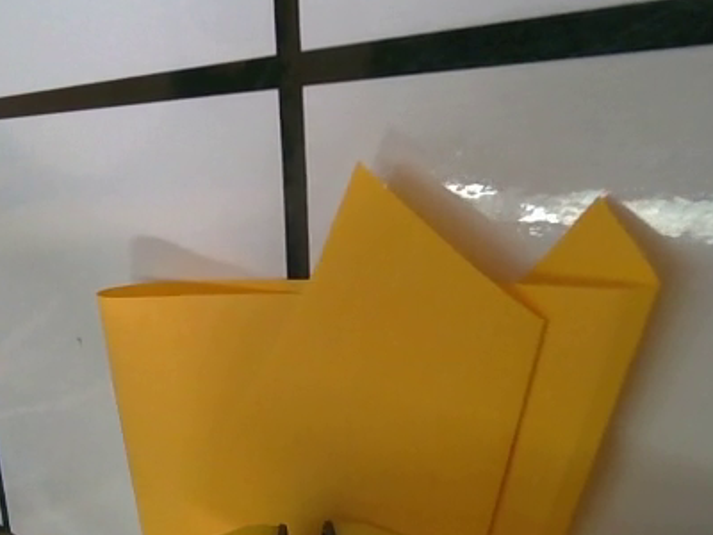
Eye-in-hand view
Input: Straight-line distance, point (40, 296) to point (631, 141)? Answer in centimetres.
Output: 11.0
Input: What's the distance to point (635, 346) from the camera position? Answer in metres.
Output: 0.066
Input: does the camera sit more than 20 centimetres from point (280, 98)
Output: no
